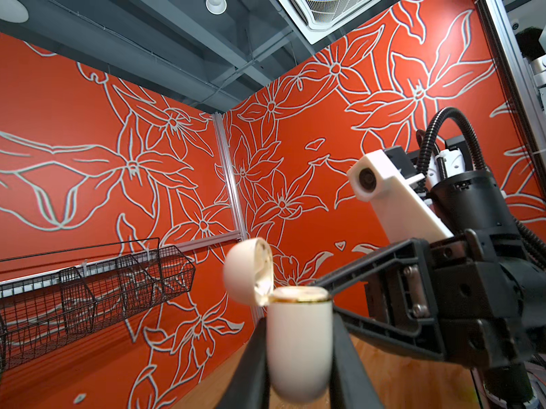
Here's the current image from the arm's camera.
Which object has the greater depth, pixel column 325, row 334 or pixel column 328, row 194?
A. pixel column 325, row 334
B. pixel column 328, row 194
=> B
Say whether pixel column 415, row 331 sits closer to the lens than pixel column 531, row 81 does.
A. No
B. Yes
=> B
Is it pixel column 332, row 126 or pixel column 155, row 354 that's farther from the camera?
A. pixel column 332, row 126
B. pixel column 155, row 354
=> A
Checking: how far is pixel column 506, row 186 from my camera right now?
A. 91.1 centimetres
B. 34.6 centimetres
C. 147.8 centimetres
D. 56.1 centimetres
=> D
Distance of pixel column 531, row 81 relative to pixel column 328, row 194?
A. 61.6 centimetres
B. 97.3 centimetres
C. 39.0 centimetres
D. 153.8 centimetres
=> A
